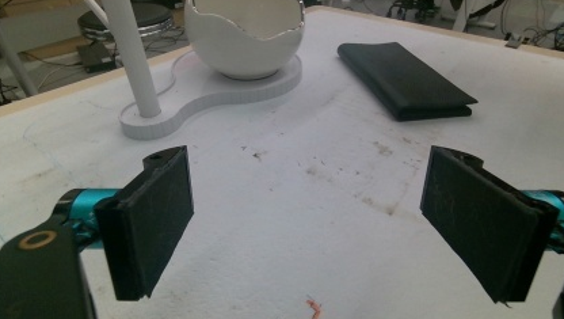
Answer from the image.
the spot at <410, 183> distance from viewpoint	24 centimetres.
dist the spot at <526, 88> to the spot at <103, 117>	51 centimetres.
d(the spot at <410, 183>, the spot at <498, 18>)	302 centimetres.
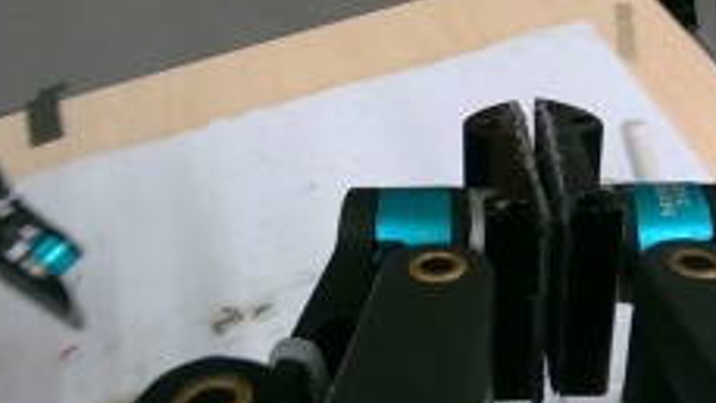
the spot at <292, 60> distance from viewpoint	51 centimetres.
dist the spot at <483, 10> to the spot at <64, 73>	126 centimetres.
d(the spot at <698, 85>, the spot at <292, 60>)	29 centimetres.
